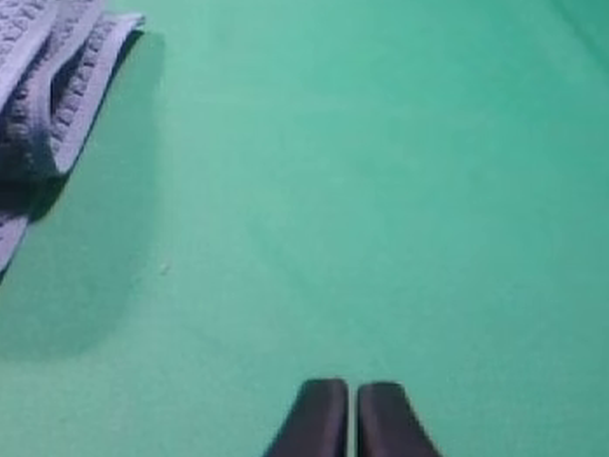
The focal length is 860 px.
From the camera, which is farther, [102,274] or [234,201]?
[234,201]

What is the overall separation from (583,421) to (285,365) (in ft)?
0.320

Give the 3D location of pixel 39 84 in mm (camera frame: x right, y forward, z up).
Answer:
(-95, 313, 52)

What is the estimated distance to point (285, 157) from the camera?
0.355 m

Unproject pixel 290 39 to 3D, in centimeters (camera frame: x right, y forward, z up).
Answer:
(-0.7, 42.3, 9.4)

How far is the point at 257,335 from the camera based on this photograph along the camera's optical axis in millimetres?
286

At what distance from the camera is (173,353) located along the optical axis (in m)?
0.277

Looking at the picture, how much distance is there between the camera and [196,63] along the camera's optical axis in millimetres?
397

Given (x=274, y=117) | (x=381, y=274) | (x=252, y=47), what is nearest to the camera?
(x=381, y=274)

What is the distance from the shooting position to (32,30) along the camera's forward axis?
32.5cm

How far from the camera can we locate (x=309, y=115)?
0.378 m

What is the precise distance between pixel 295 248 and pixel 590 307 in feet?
0.362

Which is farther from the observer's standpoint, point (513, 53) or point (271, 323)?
point (513, 53)

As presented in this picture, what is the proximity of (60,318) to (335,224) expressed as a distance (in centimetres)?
10.6

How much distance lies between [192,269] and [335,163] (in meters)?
0.085

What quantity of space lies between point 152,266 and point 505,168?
159mm

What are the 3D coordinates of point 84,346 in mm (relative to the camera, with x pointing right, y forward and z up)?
(-68, 275, -37)

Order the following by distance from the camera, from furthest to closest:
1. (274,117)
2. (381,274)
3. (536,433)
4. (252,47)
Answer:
(252,47), (274,117), (381,274), (536,433)

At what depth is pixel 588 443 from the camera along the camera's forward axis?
0.269 m

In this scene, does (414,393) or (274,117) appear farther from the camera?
(274,117)

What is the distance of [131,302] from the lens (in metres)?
0.290

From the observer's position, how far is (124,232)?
313 millimetres
